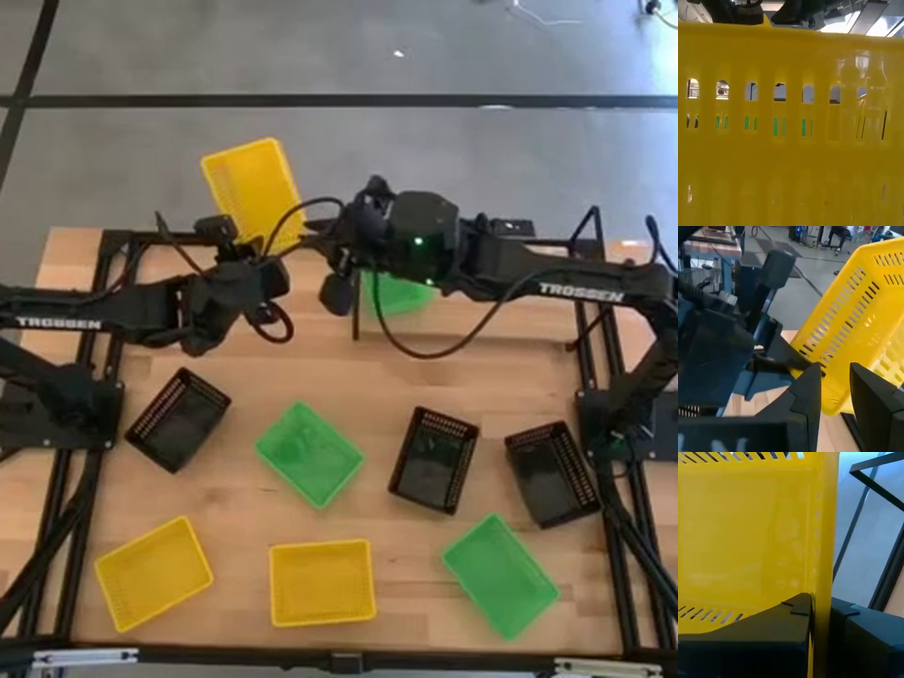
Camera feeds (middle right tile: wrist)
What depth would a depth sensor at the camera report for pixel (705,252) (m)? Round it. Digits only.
1.5
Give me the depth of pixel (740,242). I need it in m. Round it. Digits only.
1.7
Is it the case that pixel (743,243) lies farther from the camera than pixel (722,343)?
Yep
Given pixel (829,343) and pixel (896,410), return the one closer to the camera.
pixel (896,410)
